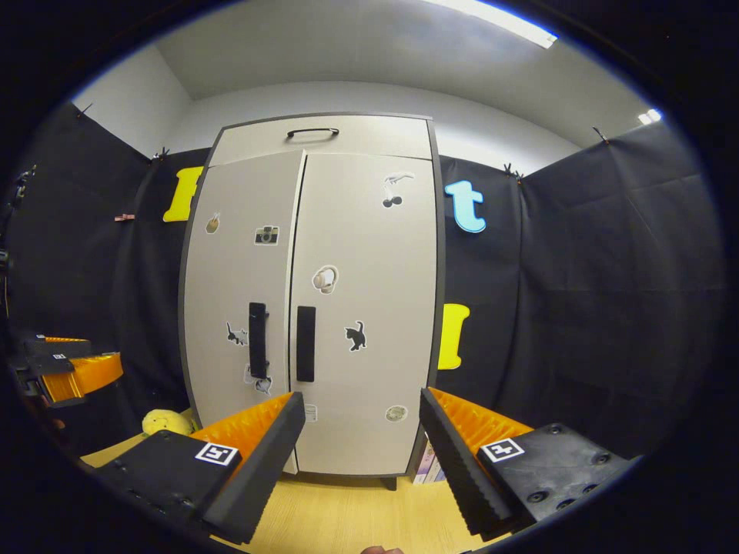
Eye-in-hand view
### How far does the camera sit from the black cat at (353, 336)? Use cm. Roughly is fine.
40 cm

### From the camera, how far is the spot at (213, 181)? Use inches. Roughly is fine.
17 in

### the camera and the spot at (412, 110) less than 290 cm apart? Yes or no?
yes

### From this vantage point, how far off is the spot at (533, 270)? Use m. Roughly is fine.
1.00 m

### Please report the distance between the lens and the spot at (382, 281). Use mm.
421 mm

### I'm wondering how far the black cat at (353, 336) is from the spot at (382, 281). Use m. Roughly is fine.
0.12 m

